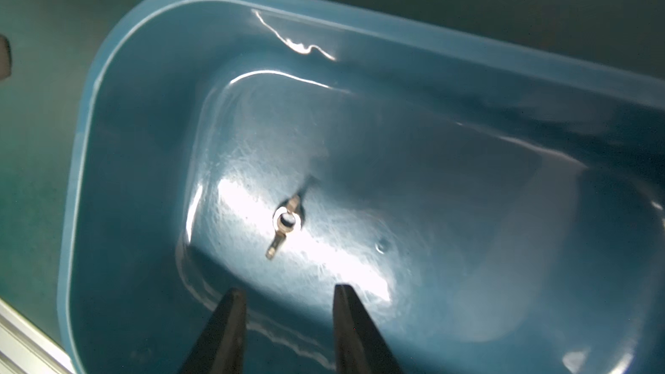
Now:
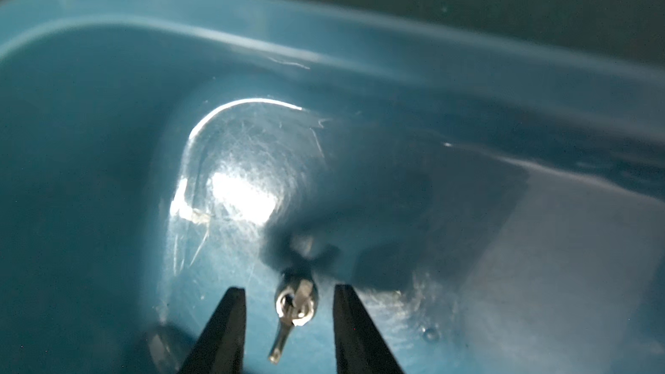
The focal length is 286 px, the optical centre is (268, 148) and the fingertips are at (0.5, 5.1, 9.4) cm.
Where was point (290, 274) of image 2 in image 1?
[286, 198]
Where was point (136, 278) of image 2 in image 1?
[171, 200]
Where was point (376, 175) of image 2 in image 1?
[346, 127]
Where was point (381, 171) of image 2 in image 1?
[350, 125]
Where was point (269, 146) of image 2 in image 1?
[275, 105]
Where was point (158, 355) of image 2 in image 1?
[182, 266]
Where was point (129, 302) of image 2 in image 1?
[165, 218]
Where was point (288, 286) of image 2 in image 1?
[284, 207]
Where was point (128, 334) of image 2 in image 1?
[161, 244]
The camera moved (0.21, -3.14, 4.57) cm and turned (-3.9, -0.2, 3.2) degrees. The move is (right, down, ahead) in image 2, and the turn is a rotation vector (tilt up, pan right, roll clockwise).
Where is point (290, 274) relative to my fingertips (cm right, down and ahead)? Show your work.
Match in image 1: (286, 198)
Lens distortion: small
Corrected for the turn = (286, 198) rotated by (3.9, 0.2, -3.2) degrees = (289, 177)
Disparity in y = 177 − 274 = -97 px
Pixels from centre = 177 − 148 = 29 px
Depth = (focal length × move down − pixels from centre × move ahead) ÷ disparity = (286 × (-3.14) − 29 × 4.57) ÷ (-97) = (-898.04 − 132.53) ÷ (-97) = -1030.57 ÷ (-97) = 10.6 cm
Right of the camera ≈ 0.8 cm
Down from the camera ≈ 4.3 cm
Offset = (right, down, depth) − fingertips = (0.8, 4.3, 10.6) − (0.5, 5.1, 9.4) = (0.3, -0.8, 1.2) cm
Between the fingers? maybe
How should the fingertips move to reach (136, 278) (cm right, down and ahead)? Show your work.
Match in image 1: (171, 200)
Lens distortion: small
Corrected for the turn = (171, 200) rotated by (3.9, 0.2, -3.2) degrees = (176, 185)
Disparity in y = 185 − 278 = -93 px
Pixels from centre = 185 − 148 = 37 px
Depth = (focal length × move down − pixels from centre × move ahead) ÷ disparity = (286 × (-3.14) − 37 × 4.57) ÷ (-93) = (-898.04 − 169.09) ÷ (-93) = -1067.13 ÷ (-93) = 11.5 cm
Right of the camera ≈ -5.4 cm
Down from the camera ≈ 4.9 cm
Offset = (right, down, depth) − fingertips = (-5.4, 4.9, 11.5) − (0.5, 5.1, 9.4) = (-5.9, -0.2, 2.1) cm
Between the fingers? no
